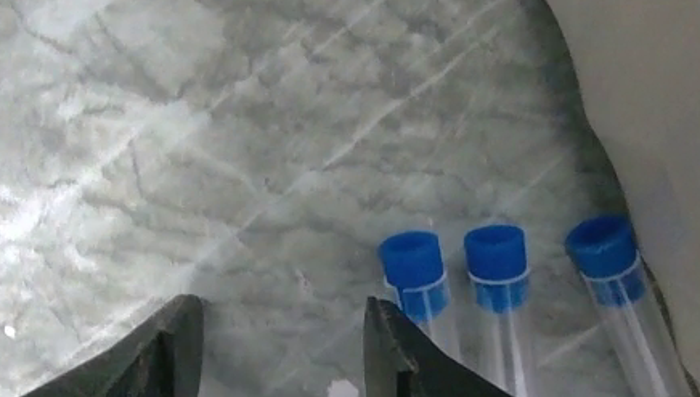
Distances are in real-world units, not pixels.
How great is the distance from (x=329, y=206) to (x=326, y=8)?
4.1 cm

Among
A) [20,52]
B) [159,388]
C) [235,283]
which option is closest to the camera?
[159,388]

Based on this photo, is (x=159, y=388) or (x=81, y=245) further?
(x=81, y=245)

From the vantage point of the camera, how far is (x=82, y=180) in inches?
5.46

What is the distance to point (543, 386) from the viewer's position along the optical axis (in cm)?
17.4

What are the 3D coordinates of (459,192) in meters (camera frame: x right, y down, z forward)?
(0.024, -0.001, 0.155)

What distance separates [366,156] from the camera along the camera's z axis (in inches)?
5.87

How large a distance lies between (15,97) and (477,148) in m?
0.10

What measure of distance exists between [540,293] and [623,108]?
5.3 centimetres

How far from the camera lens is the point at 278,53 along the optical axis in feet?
0.46

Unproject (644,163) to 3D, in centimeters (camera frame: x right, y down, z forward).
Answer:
(5.5, -0.7, 13.5)

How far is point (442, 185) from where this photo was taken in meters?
0.15

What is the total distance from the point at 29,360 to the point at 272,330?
0.05 meters

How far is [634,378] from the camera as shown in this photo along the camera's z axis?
17.8 centimetres

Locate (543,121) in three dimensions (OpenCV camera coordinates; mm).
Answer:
(42, -17, 154)

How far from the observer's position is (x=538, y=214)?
0.16m

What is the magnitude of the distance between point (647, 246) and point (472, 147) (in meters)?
0.04

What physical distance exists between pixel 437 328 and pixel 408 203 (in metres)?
0.03

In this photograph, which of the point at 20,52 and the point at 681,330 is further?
the point at 681,330

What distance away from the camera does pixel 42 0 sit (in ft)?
0.42

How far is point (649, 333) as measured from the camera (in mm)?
172

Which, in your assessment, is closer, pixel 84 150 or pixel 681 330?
pixel 84 150

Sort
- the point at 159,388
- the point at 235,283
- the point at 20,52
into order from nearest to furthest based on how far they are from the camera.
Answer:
the point at 159,388
the point at 20,52
the point at 235,283
